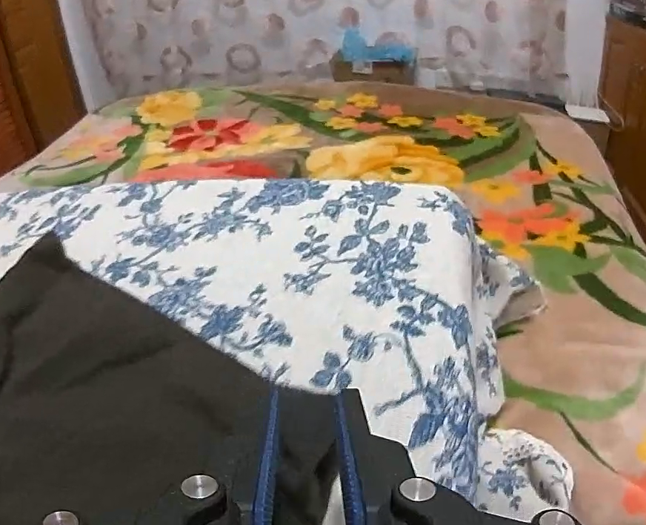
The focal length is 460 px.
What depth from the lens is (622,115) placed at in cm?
146.8

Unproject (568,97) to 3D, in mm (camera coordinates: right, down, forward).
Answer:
(1072, -725, 1693)

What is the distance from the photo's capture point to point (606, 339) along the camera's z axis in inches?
19.54

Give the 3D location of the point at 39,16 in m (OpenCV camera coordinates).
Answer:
(-1.286, -1.156, 1.583)

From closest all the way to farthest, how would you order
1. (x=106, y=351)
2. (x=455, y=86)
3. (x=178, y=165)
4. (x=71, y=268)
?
1. (x=106, y=351)
2. (x=71, y=268)
3. (x=178, y=165)
4. (x=455, y=86)

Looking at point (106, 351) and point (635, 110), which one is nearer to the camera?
point (106, 351)

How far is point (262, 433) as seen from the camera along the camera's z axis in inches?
3.74

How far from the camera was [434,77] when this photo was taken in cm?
179.0

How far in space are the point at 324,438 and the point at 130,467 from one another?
0.250 ft

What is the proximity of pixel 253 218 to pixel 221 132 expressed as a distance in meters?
0.89

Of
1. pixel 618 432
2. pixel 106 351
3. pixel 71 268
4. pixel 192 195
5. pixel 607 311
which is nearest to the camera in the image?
pixel 106 351

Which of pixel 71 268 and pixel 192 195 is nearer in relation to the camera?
pixel 71 268

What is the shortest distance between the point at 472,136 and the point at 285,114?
47.4 cm

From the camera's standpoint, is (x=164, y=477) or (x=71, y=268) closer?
(x=164, y=477)

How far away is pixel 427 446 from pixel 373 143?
0.88 m

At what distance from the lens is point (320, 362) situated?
0.19 metres

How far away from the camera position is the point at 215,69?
1.93m

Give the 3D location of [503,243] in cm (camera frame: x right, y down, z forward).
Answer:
(27.8, -3.1, 66.6)

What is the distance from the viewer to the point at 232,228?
272mm

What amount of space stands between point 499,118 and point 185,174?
0.78 metres

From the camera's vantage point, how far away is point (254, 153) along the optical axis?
985mm

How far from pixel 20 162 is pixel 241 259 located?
4.242ft

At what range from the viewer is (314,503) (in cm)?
14.2
